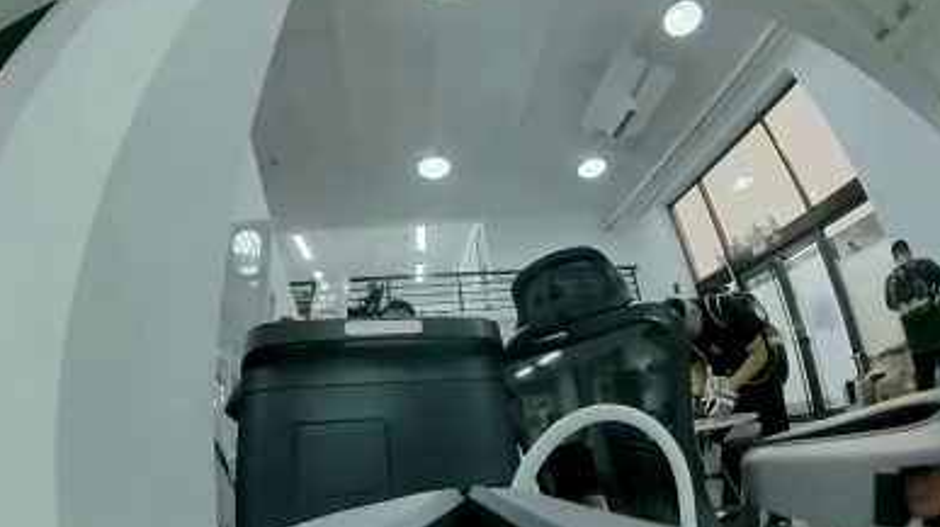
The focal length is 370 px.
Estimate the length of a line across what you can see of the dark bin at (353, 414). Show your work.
Actual size ≈ 50.5 cm
Opposite edges: (238, 434), (507, 393)
Apparent size = √((507 - 238)² + (434 - 393)²) = 272 px
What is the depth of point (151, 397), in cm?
28.5
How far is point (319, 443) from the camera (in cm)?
57.0
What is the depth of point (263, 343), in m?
0.576
